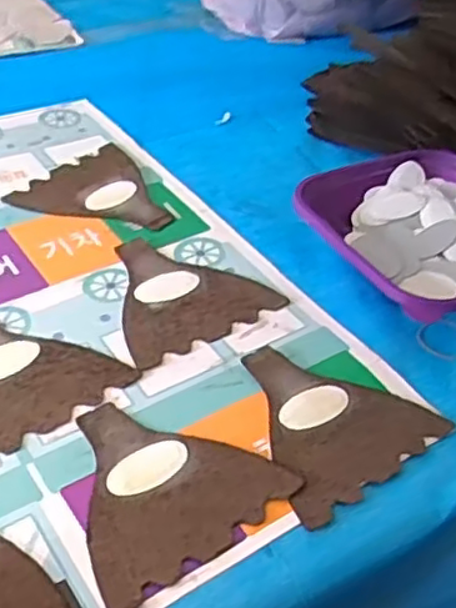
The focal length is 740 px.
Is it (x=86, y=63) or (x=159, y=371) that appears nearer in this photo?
(x=159, y=371)

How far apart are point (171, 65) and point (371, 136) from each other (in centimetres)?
25.0

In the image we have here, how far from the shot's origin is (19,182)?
2.145 feet

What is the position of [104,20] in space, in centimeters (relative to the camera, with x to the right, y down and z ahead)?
(-14.5, -33.4, 91.5)

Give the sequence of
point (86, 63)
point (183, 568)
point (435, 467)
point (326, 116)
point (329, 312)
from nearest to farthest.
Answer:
1. point (183, 568)
2. point (435, 467)
3. point (329, 312)
4. point (326, 116)
5. point (86, 63)

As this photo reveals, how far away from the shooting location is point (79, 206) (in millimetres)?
630

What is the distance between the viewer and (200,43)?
875 mm

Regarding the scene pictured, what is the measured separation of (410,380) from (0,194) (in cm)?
37.4

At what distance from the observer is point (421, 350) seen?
1.690 feet

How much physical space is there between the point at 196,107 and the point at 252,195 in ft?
0.50

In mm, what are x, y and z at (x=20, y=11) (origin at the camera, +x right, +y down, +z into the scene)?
(-246, -348, 933)

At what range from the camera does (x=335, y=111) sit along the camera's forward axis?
2.316 feet

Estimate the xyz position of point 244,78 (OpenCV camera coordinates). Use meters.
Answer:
(0.018, -0.241, 0.811)

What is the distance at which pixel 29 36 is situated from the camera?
87.4 centimetres

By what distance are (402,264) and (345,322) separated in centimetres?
6.4

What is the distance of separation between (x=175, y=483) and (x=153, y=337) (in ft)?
0.41

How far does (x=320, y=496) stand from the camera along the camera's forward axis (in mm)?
416

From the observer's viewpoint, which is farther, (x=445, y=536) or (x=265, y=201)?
(x=265, y=201)

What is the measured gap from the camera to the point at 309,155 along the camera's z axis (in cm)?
70.3

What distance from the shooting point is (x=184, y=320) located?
1.737 ft

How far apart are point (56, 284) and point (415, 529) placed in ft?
1.02

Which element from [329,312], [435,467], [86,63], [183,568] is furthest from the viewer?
[86,63]

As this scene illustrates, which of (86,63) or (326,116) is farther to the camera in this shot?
(86,63)
